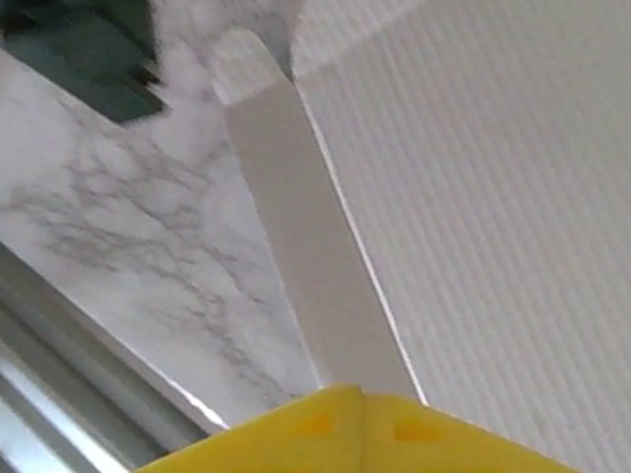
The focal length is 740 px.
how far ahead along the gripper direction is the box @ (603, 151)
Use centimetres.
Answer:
10.3
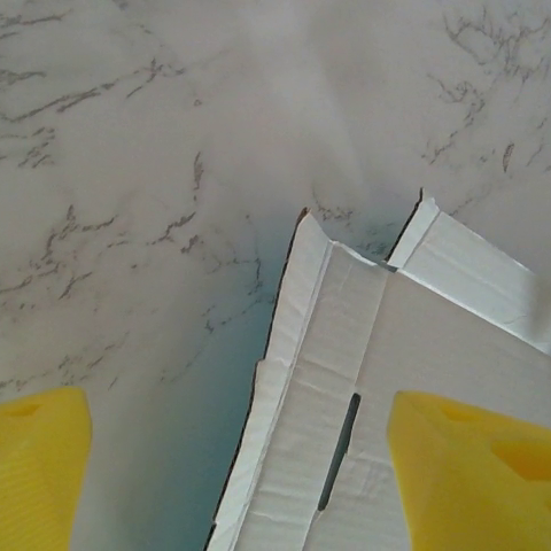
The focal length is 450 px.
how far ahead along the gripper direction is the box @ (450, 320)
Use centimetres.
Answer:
7.9
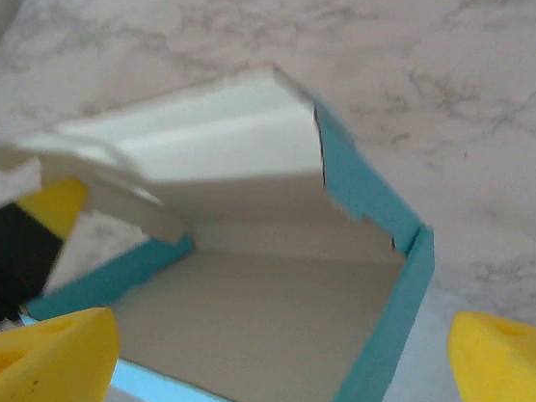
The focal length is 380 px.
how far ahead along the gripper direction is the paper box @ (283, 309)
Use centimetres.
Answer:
8.3
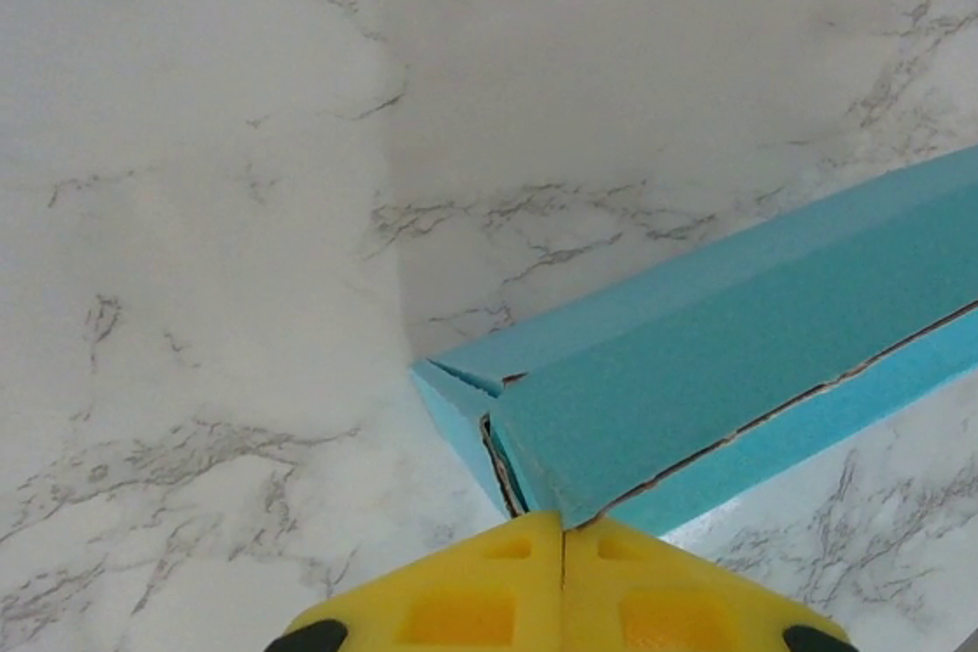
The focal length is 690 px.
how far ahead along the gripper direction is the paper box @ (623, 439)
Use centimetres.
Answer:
1.2
